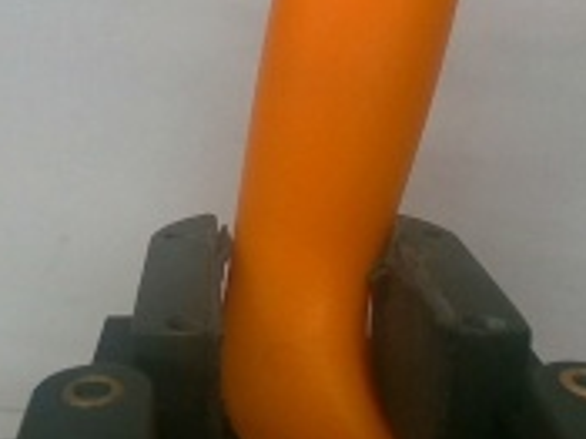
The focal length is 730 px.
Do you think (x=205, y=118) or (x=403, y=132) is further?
(x=205, y=118)

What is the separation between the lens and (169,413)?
0.074 meters

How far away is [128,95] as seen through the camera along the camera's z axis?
0.162 metres

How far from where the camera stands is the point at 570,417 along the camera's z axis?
0.223 feet

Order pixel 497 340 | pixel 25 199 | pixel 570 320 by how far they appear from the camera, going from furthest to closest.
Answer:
pixel 25 199 → pixel 570 320 → pixel 497 340

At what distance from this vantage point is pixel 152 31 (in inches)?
6.67

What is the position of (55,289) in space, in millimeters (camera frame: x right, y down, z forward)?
(-47, 14, 141)

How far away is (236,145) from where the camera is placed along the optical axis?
15.3 cm

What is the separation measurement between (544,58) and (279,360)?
0.099 metres

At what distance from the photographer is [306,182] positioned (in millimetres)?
88

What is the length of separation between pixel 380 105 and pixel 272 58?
0.56 inches

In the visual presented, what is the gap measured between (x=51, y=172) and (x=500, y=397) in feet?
0.363

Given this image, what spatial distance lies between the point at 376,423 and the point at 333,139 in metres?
0.035

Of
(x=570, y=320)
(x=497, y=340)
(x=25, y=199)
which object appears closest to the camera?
(x=497, y=340)

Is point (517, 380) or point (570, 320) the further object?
point (570, 320)

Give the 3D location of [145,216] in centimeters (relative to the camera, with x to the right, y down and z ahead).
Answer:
(-3.0, -0.1, 14.7)

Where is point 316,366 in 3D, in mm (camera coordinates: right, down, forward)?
(3, 18, 90)

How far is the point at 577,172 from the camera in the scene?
14.4 cm

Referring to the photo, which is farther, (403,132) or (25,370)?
(25,370)

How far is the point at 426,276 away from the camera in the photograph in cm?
8.6

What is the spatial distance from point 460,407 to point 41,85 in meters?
0.127

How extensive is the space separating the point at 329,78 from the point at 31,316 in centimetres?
8.4

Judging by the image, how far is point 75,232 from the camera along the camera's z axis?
14.7cm
